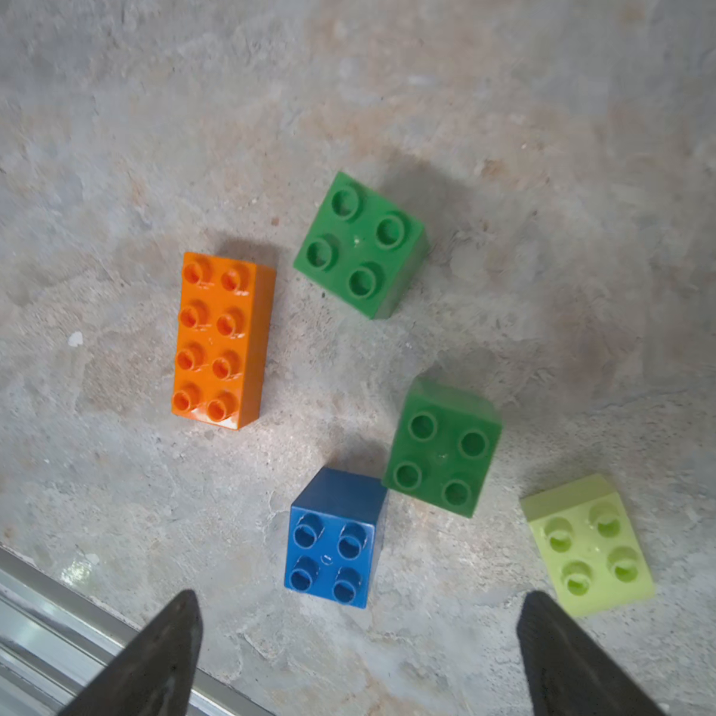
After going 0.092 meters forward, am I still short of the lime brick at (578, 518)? No.
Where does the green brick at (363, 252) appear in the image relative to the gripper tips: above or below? Above.
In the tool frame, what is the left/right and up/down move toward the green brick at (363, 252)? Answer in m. left 0.001, up 0.064
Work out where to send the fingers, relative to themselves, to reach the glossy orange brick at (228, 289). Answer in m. left 0.053, up 0.046, forward 0.089
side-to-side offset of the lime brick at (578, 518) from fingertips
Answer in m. right 0.076
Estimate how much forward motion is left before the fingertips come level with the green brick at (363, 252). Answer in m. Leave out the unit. 0.067
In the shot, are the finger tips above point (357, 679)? Yes.
